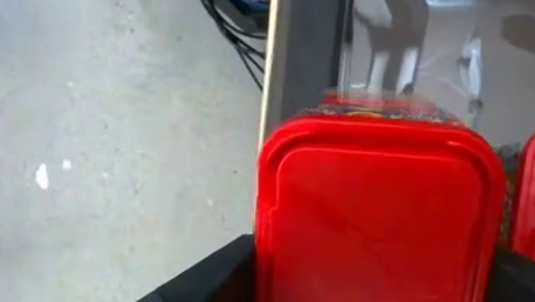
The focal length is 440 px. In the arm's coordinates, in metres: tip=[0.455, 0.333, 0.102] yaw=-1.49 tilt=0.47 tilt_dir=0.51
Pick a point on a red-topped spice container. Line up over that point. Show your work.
Red-topped spice container: pixel (366, 261)
Spot straight below the gripper: (362, 260)
Gap right in the picture ≈ 0.004 m
Gap up in the picture ≈ 0.002 m
Picture right, in the arm's axes = (cos(yaw), sin(yaw)) = (cos(-1.49), sin(-1.49)) = (0.081, -0.997)
Picture up, in the arm's axes = (-sin(yaw), cos(yaw)) = (0.997, 0.081)
Move = gap right × picture right + gap up × picture up = 0.004 × (0.081, -0.997) + 0.002 × (0.997, 0.081) = (0.002, -0.004) m
Target = tip + move = (0.455, 0.333) + (0.002, -0.004) = (0.457, 0.329) m
Length of the move = √(0.002² + (-0.004)²) = 0.004 m
Already lined up (within 0.02 m)? 0.004 < 0.02, so yes
